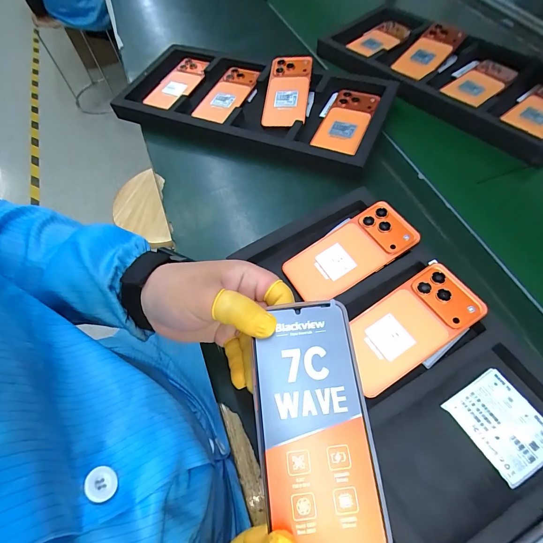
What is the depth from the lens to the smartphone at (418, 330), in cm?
33.7
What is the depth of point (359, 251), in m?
0.383
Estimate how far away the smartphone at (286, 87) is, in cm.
53.6
